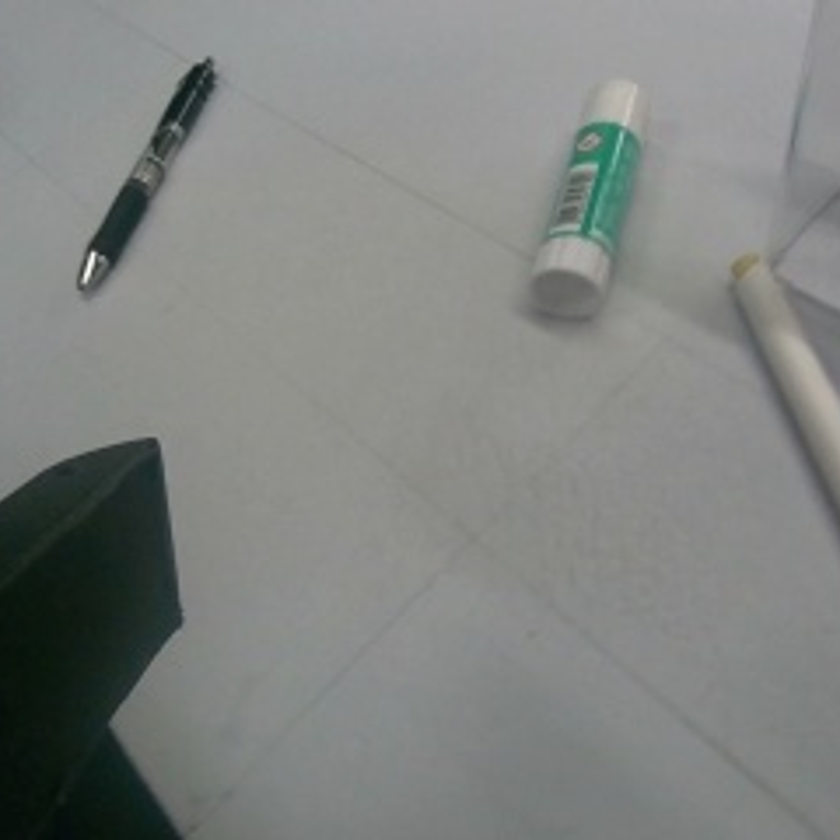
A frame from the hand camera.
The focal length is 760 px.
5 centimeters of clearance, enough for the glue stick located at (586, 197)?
Yes
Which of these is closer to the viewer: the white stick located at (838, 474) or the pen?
The white stick
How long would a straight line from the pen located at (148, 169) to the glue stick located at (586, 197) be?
20.0 centimeters
